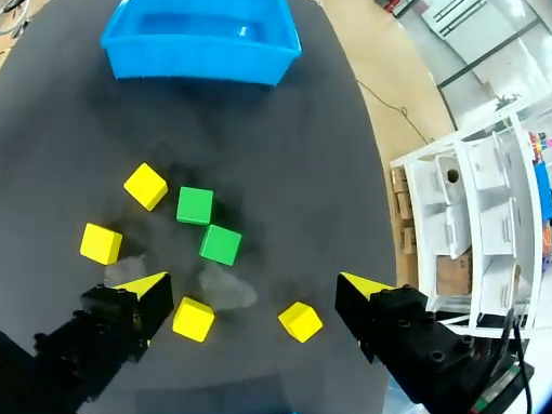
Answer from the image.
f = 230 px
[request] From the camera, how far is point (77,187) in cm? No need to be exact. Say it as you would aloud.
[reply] Seventeen centimetres.
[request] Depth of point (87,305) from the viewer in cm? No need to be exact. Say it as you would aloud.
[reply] Five centimetres.
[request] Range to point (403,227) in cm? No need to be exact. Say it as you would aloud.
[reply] One hundred thirty-four centimetres.
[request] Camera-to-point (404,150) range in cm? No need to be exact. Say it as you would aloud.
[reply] One hundred forty-eight centimetres.
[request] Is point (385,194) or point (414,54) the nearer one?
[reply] Point (385,194).
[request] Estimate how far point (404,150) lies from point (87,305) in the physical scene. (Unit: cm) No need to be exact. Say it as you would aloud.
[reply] One hundred eighty-two centimetres.
